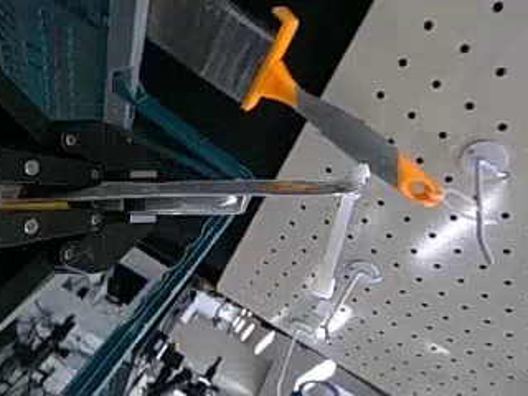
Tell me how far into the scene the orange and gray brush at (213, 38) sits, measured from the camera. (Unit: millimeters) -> approximately 222 mm
